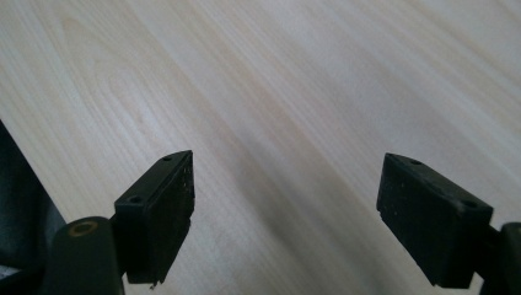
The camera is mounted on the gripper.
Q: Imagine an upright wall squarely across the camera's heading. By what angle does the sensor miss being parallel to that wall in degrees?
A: 81 deg
